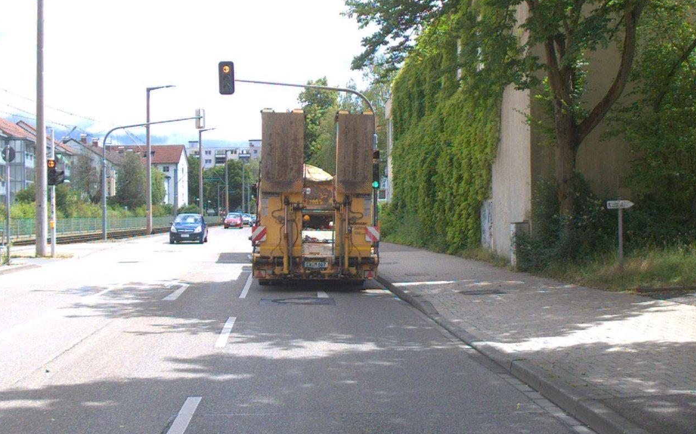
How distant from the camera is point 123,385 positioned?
8.12m

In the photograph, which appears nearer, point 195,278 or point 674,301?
point 674,301

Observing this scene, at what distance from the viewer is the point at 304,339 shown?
11.3 metres

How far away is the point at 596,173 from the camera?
822 inches

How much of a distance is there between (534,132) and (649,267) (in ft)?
18.6

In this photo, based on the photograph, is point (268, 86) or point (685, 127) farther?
point (268, 86)

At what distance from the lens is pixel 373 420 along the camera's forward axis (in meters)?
6.90

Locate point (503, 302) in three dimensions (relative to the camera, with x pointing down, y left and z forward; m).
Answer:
(1.34, -2.56, 14.78)

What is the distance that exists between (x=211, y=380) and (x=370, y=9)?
511 inches

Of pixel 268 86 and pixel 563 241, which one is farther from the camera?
pixel 268 86

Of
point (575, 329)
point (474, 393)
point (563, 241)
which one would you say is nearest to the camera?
point (474, 393)

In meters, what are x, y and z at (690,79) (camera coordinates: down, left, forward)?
(-2.72, -7.12, 18.58)

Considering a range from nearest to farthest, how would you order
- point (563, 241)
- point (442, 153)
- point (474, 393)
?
point (474, 393)
point (563, 241)
point (442, 153)

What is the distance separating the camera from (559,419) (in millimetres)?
6910

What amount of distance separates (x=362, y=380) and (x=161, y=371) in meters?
2.04

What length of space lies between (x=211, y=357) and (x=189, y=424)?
3.10m

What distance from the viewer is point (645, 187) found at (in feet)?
60.8

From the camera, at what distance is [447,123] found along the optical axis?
107ft

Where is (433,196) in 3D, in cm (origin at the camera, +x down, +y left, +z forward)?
(-74, -318, 3330)

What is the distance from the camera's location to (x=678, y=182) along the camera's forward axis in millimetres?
20723

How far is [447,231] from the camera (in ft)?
101

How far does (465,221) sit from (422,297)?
41.1 feet

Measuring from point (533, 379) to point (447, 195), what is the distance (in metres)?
22.0
